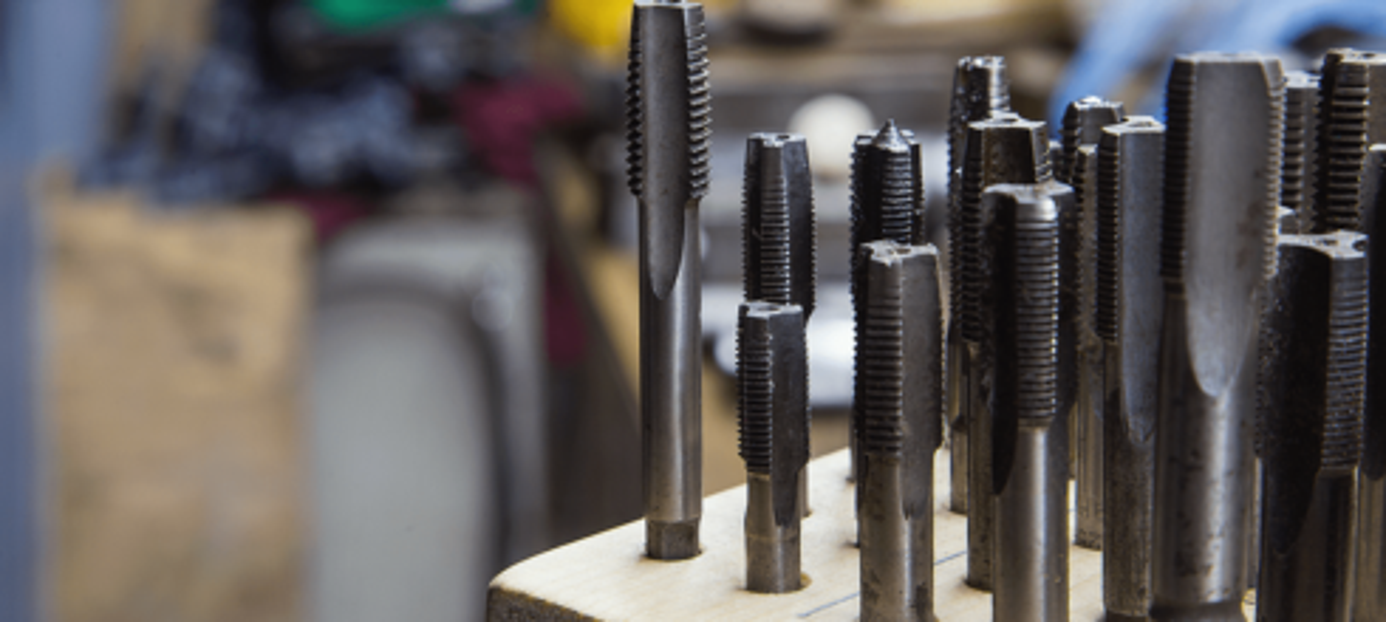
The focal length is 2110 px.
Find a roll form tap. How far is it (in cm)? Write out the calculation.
Pixel: (980, 171)
Endpoints: (968, 583), (997, 114)
Span in pixels = sqrt((997 - 968)^2 + (583 - 114)^2) = 470 px
Actual span: about 6.1 cm
Distance = focal length * actual span / span in pixels = 2110 * 6.1 / 470 = 27.4 cm
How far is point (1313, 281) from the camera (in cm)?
24.3
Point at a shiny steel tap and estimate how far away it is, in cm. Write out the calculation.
Pixel: (968, 108)
Endpoints: (951, 504), (974, 57)
Span in pixels = sqrt((974 - 951)^2 + (504 - 57)^2) = 448 px
Actual span: about 6.5 cm
Distance = focal length * actual span / span in pixels = 2110 * 6.5 / 448 = 30.6 cm
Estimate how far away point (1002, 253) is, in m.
0.256
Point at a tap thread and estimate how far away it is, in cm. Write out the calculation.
Pixel: (883, 363)
Endpoints: (881, 453), (883, 264)
Span in pixels = sqrt((883 - 881)^2 + (453 - 264)^2) = 189 px
Actual span: about 2.4 cm
Distance = focal length * actual span / span in pixels = 2110 * 2.4 / 189 = 26.8 cm
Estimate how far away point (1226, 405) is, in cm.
24.8
